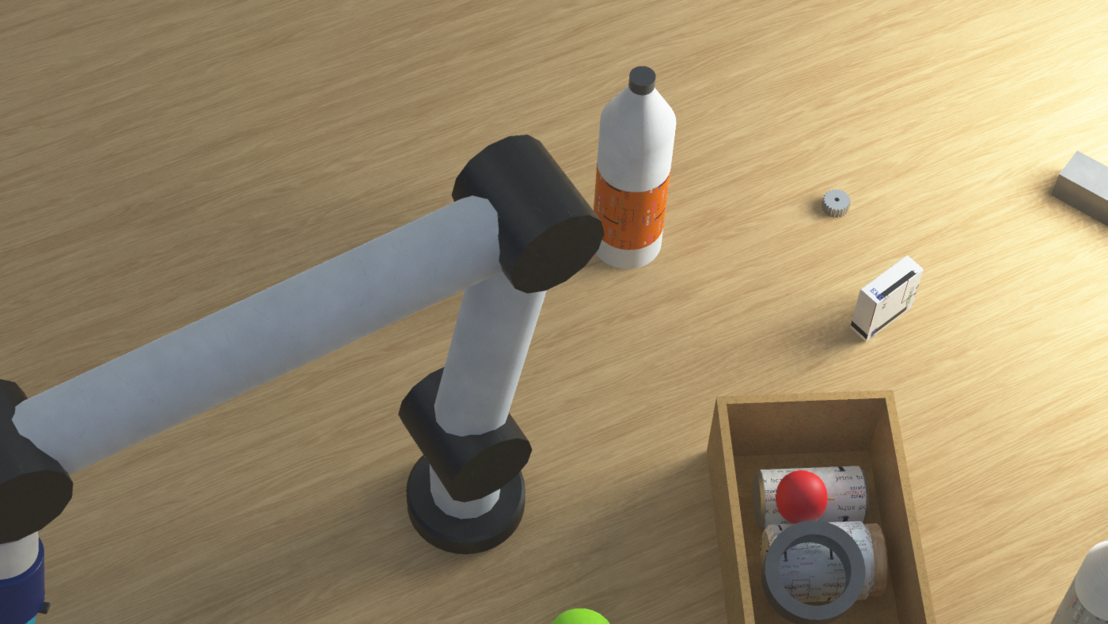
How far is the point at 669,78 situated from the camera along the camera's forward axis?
8.738 ft

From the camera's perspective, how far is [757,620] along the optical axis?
2.215 m

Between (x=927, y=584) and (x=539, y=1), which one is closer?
(x=927, y=584)

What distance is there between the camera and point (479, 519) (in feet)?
7.351

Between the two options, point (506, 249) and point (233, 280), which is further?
point (233, 280)

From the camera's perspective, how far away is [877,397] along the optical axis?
88.43 inches

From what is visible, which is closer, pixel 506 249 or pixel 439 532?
pixel 506 249

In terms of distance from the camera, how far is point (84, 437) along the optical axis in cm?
179.7

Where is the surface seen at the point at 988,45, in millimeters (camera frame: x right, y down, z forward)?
(588, -361, 2714)

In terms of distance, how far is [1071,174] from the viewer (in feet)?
8.316

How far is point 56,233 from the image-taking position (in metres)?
2.491

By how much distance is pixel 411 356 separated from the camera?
7.882 feet

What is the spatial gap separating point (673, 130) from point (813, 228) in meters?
0.307

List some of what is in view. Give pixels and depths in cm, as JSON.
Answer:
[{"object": "bottle", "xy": [634, 172], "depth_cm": 232.6}]

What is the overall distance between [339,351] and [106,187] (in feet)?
1.289

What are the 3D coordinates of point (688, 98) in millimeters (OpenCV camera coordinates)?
(177, -282, 2645)

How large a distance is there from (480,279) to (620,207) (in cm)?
53.1

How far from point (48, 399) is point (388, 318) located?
12.39 inches
